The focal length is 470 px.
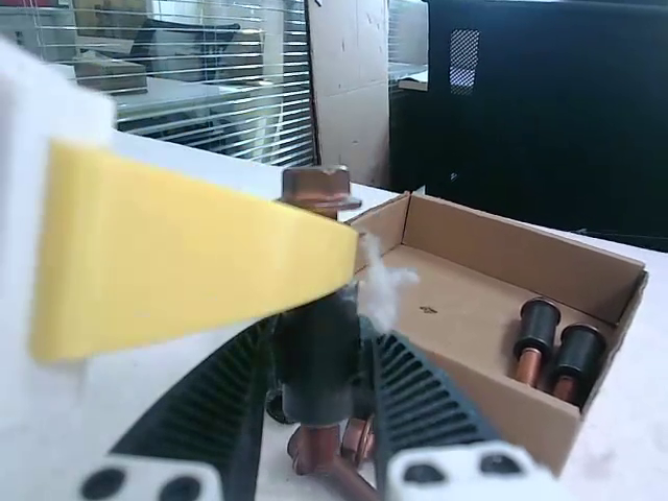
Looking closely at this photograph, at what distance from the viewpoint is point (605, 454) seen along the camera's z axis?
20.1 cm

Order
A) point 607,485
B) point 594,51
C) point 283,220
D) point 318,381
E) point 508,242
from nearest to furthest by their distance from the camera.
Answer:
point 283,220 < point 318,381 < point 607,485 < point 508,242 < point 594,51

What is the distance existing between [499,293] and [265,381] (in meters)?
0.251

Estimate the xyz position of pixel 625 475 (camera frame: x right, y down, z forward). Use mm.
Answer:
(116, 92, 193)

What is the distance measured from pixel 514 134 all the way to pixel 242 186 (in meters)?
0.416

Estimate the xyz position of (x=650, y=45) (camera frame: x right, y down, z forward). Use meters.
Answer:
(0.370, -0.247, 0.563)

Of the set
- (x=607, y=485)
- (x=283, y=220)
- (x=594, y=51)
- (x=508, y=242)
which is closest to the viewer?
(x=283, y=220)

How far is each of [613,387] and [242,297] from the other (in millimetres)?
230

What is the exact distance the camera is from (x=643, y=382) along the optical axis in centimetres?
24.3

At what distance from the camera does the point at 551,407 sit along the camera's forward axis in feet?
0.606

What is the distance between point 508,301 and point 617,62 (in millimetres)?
450

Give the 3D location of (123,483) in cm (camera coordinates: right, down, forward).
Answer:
(-3.4, 3.6, 7.3)

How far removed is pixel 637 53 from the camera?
576 millimetres

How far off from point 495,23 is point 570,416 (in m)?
0.601

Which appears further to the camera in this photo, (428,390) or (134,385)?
(134,385)

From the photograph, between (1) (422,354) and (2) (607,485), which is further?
(2) (607,485)

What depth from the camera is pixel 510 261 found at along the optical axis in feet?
1.098

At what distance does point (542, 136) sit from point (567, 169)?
0.196 ft

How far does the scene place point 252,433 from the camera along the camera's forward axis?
9.3cm

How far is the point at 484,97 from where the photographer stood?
0.694 meters

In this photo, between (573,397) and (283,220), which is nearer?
(283,220)

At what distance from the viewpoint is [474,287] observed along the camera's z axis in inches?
13.14

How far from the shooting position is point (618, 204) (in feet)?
2.166
